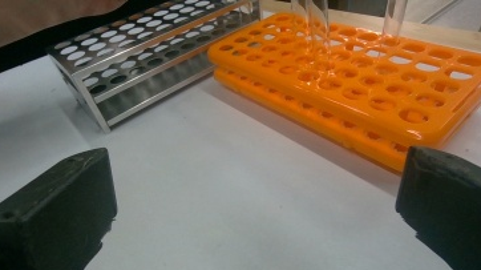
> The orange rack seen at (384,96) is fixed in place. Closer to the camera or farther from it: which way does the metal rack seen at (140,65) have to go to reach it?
closer
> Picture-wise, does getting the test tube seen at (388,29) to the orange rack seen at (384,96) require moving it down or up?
down
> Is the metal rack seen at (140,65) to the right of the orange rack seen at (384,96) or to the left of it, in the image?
left
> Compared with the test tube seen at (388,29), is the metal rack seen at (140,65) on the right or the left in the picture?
left
